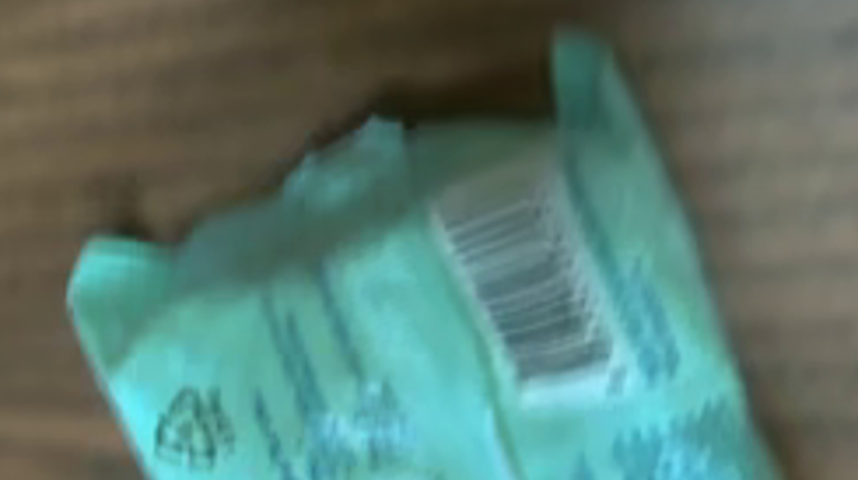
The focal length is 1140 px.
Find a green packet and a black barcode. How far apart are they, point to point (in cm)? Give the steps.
Green packet: at (460, 320), depth ≈ 13.0 cm
Black barcode: at (506, 229), depth ≈ 13.2 cm
Offset in the image plane ≈ 1.2 cm
Depth offset = 13.2 − 13.0 = 0.2 cm
Straight-line distance = √(offset in the image plane² + depth offset²) = √(1.2² + 0.2²) = 1.2 cm
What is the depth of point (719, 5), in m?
0.145
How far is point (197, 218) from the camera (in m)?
0.162
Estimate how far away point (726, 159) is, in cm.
14.9
